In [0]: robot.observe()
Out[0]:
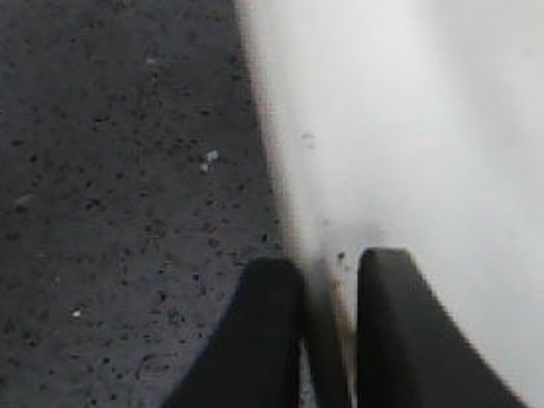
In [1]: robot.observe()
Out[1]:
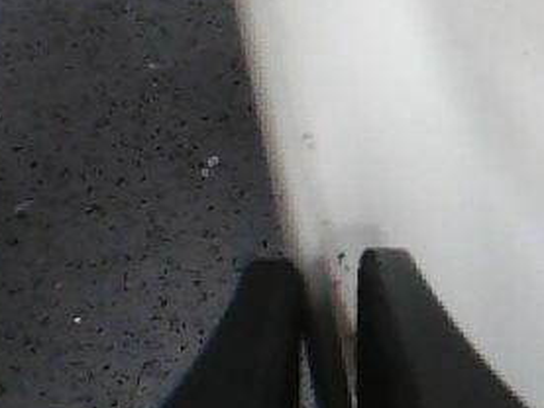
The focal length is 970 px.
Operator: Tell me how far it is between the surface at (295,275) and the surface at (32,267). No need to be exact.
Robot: 0.19 metres
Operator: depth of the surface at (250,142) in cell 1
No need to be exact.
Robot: 0.30 metres
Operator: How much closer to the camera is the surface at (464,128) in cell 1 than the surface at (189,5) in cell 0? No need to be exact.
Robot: 0.16 metres
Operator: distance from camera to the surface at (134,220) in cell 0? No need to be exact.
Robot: 0.29 metres
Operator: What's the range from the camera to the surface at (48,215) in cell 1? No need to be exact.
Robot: 0.28 metres
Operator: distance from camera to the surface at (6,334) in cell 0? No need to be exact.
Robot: 0.27 metres
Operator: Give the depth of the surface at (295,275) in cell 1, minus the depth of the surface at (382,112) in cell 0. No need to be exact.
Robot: -0.04 metres
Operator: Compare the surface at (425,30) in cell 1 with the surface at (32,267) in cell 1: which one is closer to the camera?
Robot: The surface at (425,30) in cell 1
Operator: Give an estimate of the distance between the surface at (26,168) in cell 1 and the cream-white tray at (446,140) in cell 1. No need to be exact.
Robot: 0.17 metres
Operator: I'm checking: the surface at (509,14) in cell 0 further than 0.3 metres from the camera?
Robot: No
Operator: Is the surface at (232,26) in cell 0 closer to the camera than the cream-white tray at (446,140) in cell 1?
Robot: No
